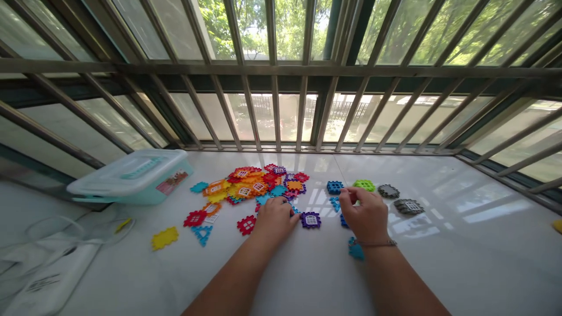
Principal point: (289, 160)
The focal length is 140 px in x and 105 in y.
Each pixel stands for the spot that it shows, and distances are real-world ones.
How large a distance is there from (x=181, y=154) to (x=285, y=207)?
1.452 ft

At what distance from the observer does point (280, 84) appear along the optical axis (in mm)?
604

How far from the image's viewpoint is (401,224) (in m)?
1.24

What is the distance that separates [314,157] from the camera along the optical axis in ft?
2.68

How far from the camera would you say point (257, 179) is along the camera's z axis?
0.49 m

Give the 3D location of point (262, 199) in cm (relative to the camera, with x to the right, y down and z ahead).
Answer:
(-9.0, 16.9, 44.7)

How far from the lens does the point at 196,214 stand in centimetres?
40.0

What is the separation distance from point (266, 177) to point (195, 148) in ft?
1.49

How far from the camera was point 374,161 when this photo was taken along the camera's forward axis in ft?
2.43

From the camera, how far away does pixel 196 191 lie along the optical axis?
47.2 cm

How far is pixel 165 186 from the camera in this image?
0.44 metres

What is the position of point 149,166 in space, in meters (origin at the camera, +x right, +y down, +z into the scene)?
(-0.427, 0.024, 0.413)

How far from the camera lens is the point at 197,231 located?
363 millimetres

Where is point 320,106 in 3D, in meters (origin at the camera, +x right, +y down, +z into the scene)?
(0.128, -0.294, 0.560)

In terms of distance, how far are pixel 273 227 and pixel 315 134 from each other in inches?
21.22

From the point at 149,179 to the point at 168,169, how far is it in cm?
6.5

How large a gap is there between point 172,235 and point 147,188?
0.18 meters
